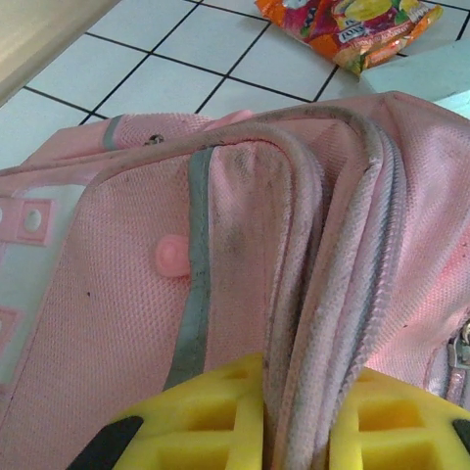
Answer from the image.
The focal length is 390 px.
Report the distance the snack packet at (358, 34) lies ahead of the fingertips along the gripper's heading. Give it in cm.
35.3 cm
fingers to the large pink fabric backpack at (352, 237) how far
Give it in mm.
41 mm
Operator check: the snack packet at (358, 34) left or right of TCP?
right
